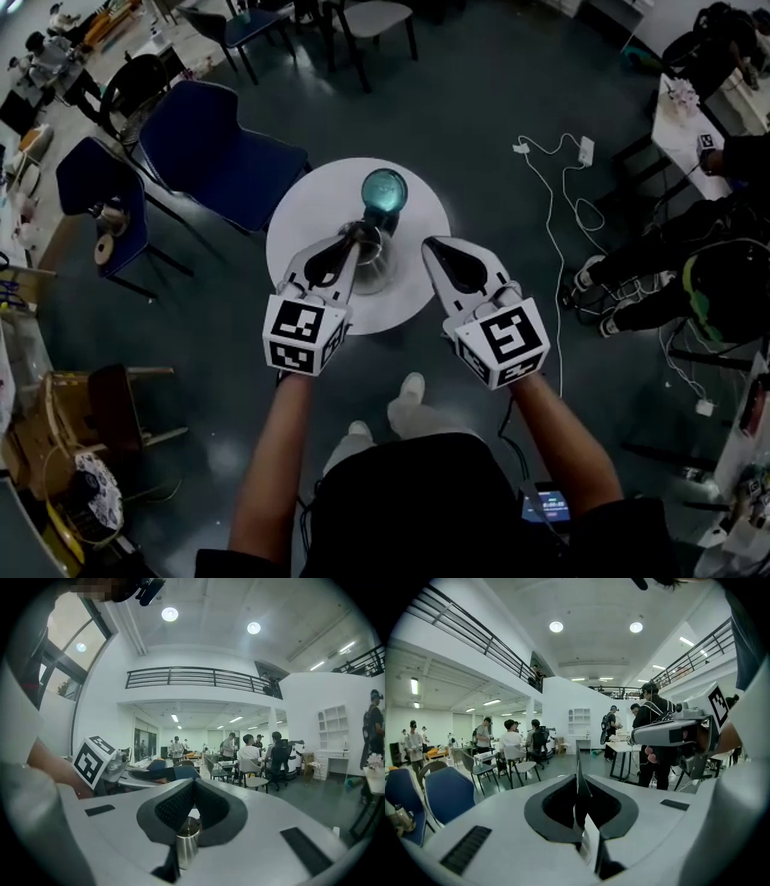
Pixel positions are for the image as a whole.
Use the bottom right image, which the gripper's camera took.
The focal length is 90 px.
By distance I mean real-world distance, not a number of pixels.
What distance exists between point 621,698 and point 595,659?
3.53 metres

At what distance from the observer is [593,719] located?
440.1cm

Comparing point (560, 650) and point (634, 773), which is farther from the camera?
point (560, 650)

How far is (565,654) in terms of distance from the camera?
207.29 inches

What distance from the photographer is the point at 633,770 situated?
2035mm

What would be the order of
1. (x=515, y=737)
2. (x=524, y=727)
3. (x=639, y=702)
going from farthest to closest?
(x=524, y=727) → (x=639, y=702) → (x=515, y=737)

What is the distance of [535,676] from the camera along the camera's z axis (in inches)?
168.46

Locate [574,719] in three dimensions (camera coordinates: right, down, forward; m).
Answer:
(-0.154, -0.502, 4.380)

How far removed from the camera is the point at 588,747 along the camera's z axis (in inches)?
173.87

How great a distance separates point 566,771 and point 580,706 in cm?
311.0

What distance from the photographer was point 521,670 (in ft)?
9.87

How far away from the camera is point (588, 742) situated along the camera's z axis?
439.5 cm

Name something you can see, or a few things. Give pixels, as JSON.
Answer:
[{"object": "thin flat tea bag", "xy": [589, 838]}]

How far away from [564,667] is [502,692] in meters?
5.50

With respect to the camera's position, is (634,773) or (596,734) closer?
(634,773)

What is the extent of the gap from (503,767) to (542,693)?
4157mm

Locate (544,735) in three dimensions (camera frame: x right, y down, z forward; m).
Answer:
(-0.981, 0.179, 2.634)

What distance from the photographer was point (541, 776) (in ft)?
6.67
